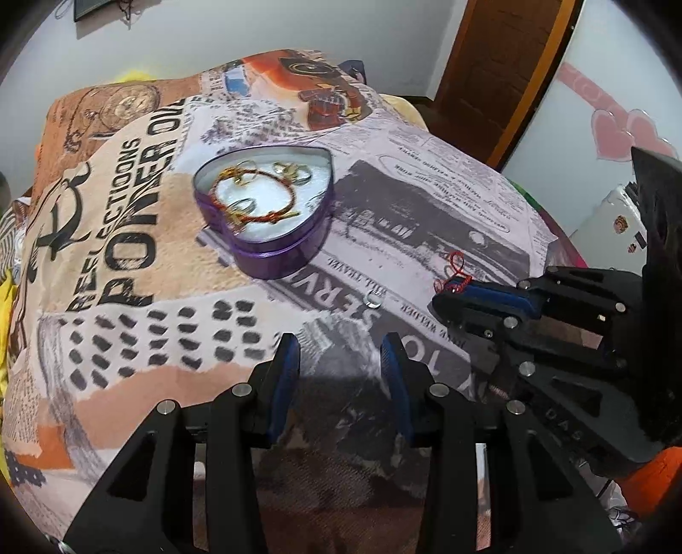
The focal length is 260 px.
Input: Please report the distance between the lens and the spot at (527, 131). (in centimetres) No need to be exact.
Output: approx. 79 centimetres
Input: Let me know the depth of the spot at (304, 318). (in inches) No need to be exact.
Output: approx. 5 inches
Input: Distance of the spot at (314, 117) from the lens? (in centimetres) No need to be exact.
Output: approx. 28 centimetres
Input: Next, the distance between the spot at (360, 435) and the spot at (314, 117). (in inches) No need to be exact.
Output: approx. 13 inches
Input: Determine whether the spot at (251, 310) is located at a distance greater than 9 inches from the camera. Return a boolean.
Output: false
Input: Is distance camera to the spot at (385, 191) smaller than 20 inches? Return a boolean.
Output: true
